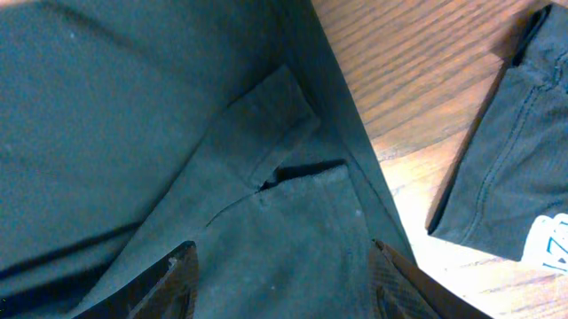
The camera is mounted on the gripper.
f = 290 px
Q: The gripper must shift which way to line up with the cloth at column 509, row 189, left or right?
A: right
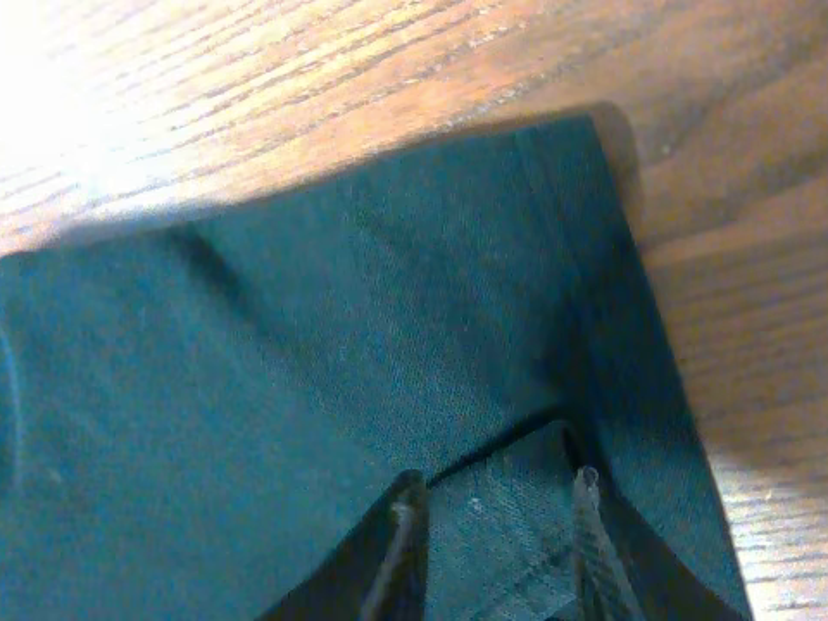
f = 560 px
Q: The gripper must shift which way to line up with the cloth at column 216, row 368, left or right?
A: left
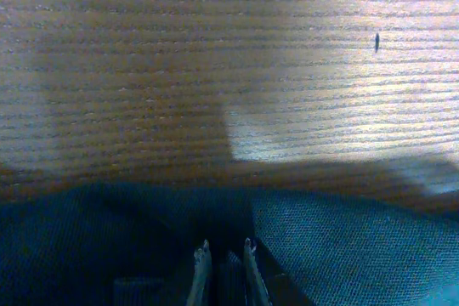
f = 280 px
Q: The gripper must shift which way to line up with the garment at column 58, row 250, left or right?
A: left
